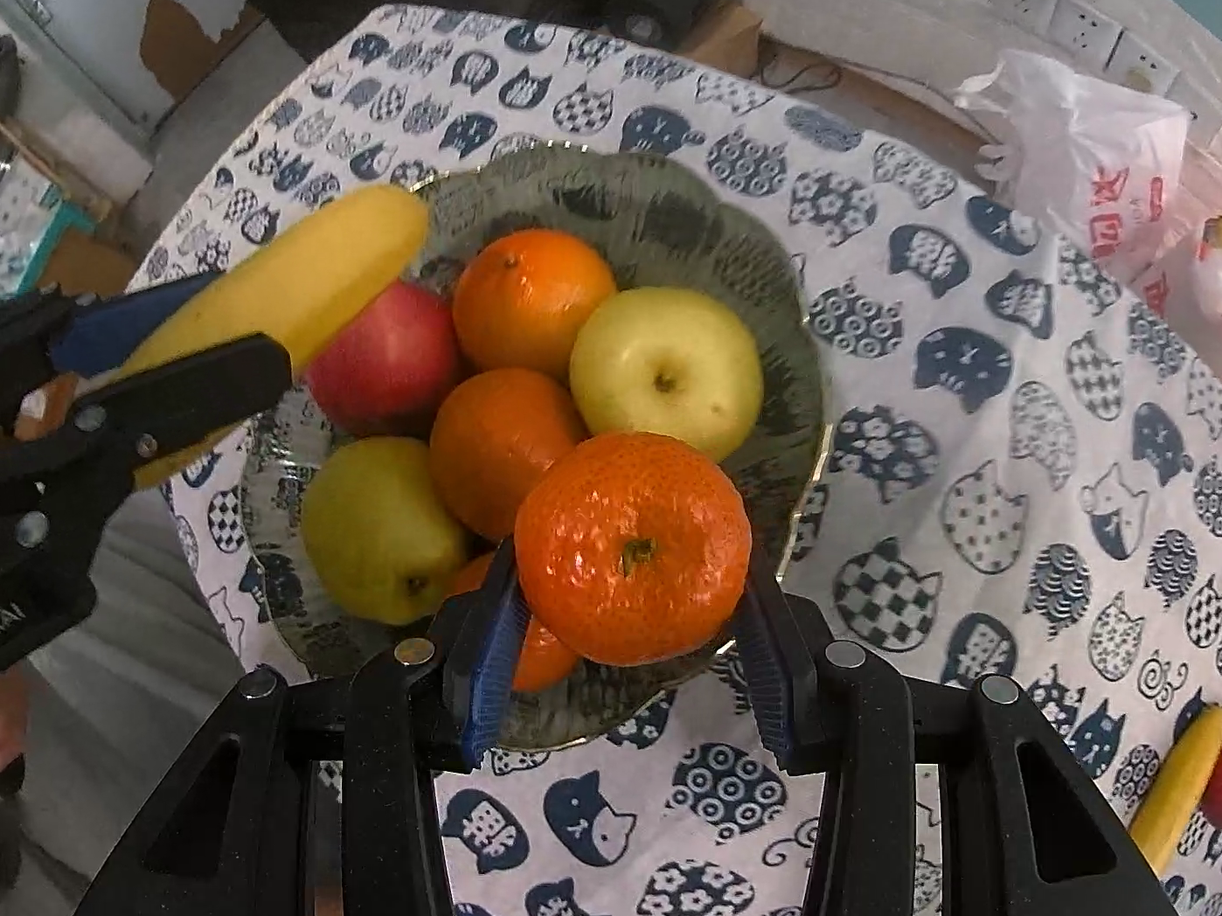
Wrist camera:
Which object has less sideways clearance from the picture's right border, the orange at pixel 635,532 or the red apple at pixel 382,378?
the orange
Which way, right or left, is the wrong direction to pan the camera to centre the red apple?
right
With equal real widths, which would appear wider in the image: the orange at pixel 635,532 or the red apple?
the orange
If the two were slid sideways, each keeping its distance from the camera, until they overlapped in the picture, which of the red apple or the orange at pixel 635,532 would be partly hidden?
the red apple
